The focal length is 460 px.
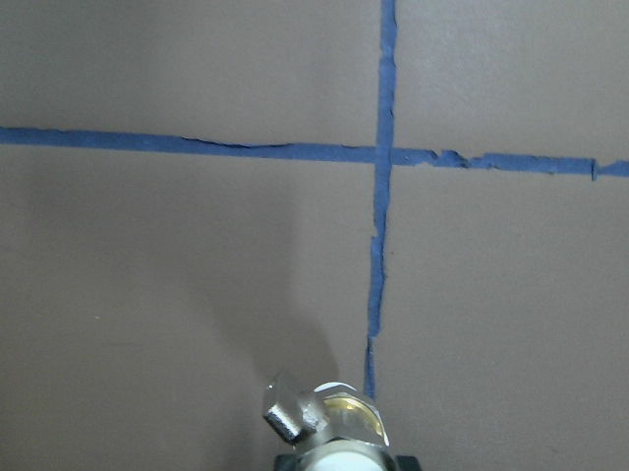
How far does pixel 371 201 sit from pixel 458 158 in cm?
5.6

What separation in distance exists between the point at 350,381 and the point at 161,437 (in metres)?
0.110

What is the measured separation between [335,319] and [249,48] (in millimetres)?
163

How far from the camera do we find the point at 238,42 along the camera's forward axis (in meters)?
0.263

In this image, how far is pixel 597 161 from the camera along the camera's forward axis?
268 millimetres

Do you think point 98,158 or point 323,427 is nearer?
point 323,427

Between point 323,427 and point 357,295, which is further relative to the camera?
point 357,295

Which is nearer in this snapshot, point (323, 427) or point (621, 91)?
point (323, 427)

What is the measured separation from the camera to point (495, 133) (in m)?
0.267

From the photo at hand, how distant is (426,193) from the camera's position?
0.867ft

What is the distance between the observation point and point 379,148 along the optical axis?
264 mm

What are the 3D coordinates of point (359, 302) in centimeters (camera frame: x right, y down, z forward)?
(2.5, 3.7, 26.1)

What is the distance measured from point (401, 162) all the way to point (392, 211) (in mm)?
29

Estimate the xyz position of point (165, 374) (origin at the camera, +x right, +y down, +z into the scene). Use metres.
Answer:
(-0.084, 0.076, 0.256)

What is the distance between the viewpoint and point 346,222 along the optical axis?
262 millimetres

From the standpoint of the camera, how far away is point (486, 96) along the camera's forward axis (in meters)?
0.267

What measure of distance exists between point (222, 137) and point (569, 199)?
0.672 ft

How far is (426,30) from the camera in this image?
267 mm

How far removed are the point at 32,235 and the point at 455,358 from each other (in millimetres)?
249

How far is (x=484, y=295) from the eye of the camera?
0.264 metres

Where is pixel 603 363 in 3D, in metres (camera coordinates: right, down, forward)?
(0.169, 0.073, 0.266)
